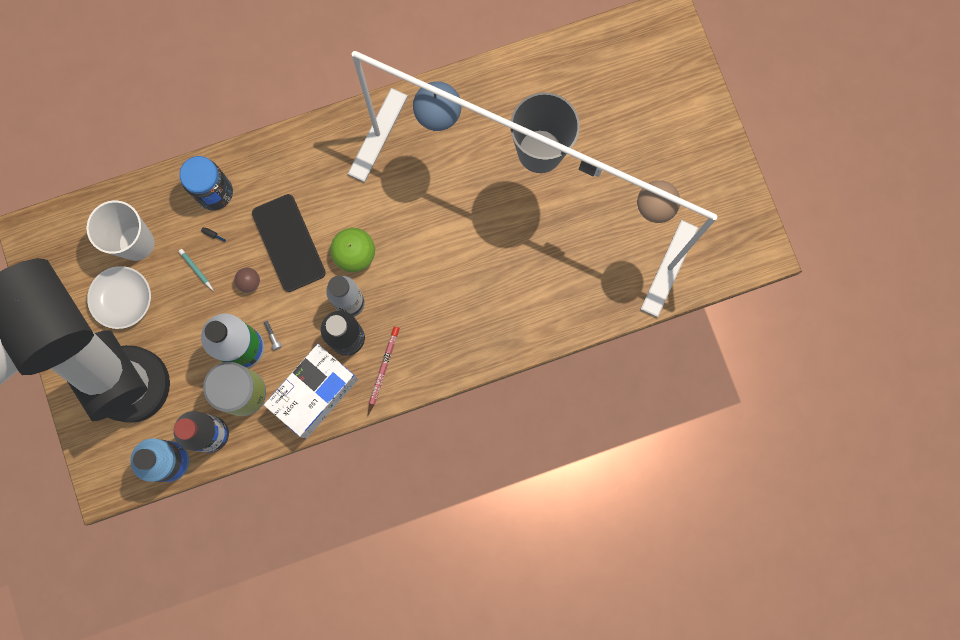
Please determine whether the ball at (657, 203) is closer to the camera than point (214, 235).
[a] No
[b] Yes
b
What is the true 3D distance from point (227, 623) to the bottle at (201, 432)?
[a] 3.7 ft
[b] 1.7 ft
a
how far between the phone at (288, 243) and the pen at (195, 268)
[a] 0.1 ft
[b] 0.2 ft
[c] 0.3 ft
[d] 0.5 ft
d
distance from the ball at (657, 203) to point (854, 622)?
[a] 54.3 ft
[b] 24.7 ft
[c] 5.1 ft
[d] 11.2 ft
c
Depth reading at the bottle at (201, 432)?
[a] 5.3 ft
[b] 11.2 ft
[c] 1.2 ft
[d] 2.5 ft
a
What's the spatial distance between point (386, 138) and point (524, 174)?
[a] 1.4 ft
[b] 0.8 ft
b
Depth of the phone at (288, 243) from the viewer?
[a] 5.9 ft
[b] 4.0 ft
a
